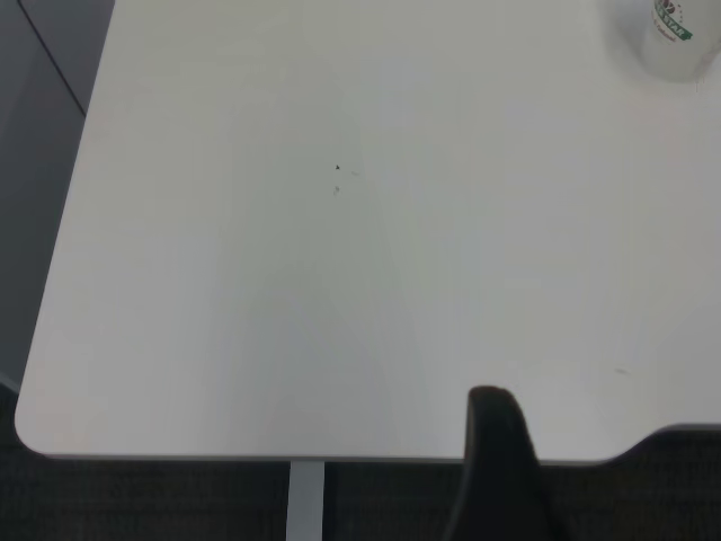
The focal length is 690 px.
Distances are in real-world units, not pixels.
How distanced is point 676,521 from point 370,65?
3.318ft

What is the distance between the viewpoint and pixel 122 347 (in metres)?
0.512

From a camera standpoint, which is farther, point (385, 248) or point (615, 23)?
point (615, 23)

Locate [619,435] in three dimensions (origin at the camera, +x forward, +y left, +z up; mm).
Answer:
(465, -168, -105)

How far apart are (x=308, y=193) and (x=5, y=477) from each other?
1084mm

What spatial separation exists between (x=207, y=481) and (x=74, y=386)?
0.849m

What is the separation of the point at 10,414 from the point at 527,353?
3.993ft

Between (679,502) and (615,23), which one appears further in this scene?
(679,502)

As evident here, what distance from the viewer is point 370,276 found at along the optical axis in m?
0.527

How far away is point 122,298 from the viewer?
0.530m

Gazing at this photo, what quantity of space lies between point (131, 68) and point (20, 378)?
24.63 inches

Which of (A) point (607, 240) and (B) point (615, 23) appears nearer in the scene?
(A) point (607, 240)

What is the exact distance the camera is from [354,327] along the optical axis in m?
0.509

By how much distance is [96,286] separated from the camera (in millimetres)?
535

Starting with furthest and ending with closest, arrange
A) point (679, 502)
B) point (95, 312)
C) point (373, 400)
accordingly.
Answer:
1. point (679, 502)
2. point (95, 312)
3. point (373, 400)

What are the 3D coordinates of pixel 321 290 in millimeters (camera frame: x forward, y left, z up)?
(524, 36, -9)

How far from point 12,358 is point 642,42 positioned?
92.7 cm

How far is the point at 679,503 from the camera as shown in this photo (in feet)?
4.033

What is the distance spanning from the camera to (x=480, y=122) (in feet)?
1.918

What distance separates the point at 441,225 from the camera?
54.3 cm

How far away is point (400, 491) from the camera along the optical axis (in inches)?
49.29

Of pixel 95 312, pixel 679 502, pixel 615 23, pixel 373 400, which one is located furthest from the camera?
pixel 679 502

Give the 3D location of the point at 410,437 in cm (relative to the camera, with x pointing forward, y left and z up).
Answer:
(47.2, -2.9, -10.9)
